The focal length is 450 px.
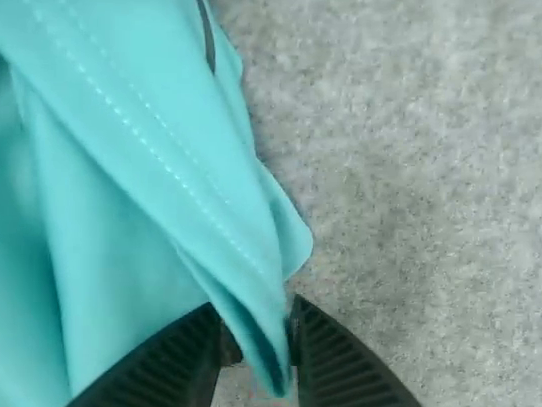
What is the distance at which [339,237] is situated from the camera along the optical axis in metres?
0.17

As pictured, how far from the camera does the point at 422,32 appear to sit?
0.15m

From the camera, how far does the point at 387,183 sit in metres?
0.17

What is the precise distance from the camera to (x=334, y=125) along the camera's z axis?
6.05 inches

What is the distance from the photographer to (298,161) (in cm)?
15.4

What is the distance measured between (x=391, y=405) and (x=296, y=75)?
100 mm

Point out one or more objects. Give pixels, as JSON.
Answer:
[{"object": "teal shirt", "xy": [88, 217]}]

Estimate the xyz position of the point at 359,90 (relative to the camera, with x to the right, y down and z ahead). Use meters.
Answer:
(0.030, -0.038, 0.152)

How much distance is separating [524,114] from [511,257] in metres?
0.06

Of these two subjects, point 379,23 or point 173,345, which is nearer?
point 173,345

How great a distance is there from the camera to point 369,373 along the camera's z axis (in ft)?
0.31

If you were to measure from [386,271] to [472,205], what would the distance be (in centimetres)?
4.4

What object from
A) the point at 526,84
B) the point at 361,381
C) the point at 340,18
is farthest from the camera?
the point at 526,84

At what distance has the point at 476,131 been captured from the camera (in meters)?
0.17

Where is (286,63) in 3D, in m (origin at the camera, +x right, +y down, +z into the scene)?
(0.005, -0.044, 0.142)

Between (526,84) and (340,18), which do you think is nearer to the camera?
(340,18)

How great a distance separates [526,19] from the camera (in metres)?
0.16

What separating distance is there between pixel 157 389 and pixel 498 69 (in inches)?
6.16
